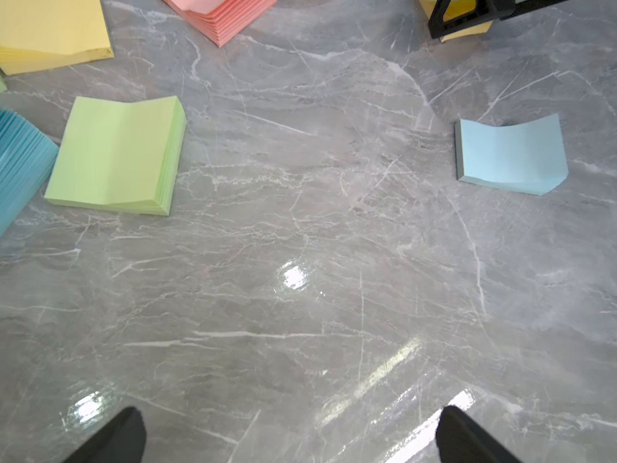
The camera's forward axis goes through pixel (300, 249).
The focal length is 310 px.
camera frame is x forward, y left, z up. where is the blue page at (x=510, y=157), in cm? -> (25.9, -18.2, 7.0)
